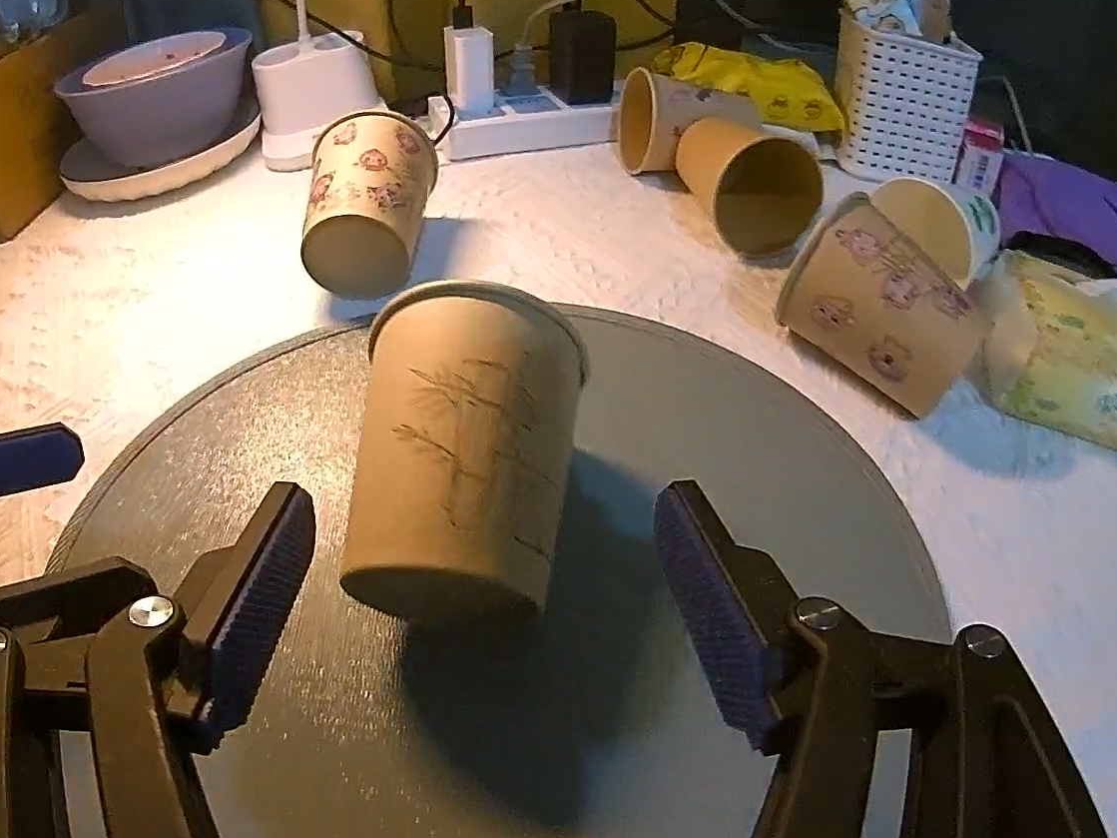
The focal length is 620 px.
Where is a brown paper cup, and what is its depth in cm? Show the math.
Pixel: (478, 370)
Opposite edges: (445, 620), (487, 283)
Size in pixels = sqrt((487 - 445)**2 + (620 - 283)**2) = 340 px
Actual size ~ 9.2 cm
Depth = focal length * actual size / size in pixels = 620 * 9.2 / 340 = 16.8 cm
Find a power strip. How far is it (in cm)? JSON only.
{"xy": [539, 122], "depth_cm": 42.1}
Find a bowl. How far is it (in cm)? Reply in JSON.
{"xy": [151, 104], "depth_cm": 36.8}
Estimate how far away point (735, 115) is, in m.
0.36
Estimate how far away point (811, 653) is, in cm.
6.5
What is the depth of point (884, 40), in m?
0.32
